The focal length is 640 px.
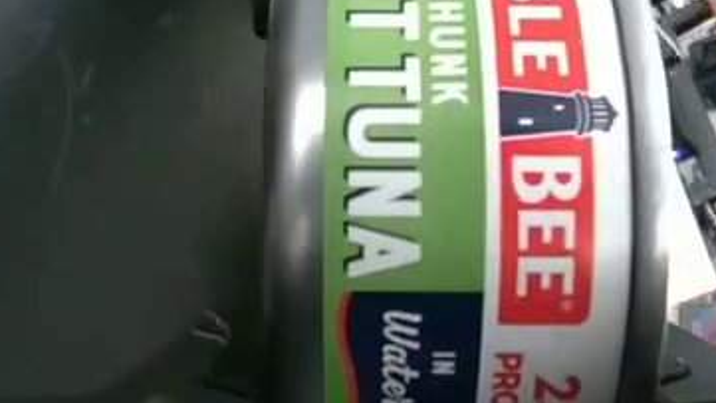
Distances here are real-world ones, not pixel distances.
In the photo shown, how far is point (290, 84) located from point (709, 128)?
3.39 metres

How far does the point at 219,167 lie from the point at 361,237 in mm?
304

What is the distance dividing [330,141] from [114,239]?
255 millimetres

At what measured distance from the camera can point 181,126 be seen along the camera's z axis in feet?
1.14

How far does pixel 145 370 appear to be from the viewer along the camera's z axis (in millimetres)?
279

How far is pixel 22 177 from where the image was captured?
0.27 meters

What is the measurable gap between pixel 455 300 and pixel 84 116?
28.6 cm

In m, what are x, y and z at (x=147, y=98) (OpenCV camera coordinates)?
(-0.111, -0.055, 0.338)

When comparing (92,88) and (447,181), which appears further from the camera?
(92,88)

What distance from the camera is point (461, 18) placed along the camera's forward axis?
0.06 metres

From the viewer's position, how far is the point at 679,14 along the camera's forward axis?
357.3 cm

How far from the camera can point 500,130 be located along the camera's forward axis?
6.0 cm

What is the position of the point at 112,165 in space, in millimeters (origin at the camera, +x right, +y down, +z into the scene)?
(-117, -17, 306)

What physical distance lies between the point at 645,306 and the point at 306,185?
3.3 centimetres

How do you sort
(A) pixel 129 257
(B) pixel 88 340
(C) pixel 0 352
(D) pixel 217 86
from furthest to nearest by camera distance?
(D) pixel 217 86, (A) pixel 129 257, (B) pixel 88 340, (C) pixel 0 352

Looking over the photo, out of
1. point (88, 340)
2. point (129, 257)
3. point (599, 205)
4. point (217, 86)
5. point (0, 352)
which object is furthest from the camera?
point (217, 86)

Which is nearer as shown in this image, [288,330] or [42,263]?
[288,330]

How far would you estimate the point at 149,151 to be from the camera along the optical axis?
12.82 inches

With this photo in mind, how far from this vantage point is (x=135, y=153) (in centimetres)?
31.9

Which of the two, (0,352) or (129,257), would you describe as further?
(129,257)

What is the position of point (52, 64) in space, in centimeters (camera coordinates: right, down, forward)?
(-14.7, -6.6, 30.4)

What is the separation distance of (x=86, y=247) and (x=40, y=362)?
52 millimetres

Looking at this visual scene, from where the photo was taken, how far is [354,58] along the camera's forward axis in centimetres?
6.3
